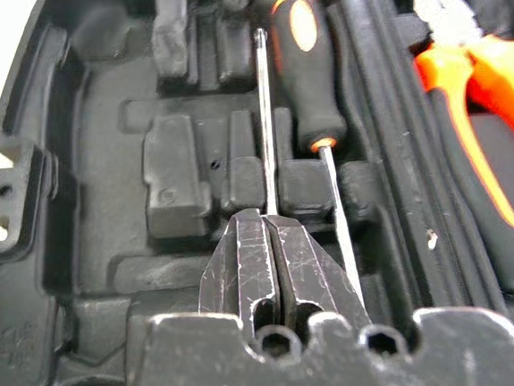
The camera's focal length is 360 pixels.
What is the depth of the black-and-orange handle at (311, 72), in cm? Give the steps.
Actual span ≈ 2.1 cm
Opposite edges: (280, 78), (332, 69)
Apparent span = √((332 − 280)² + (78 − 69)²) = 53 px
Depth = focal length × actual span / apparent span = 360 × 2.1 / 53 = 14.3 cm
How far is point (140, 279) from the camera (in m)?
0.13
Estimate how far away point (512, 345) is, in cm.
4.7
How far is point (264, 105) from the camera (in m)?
0.14
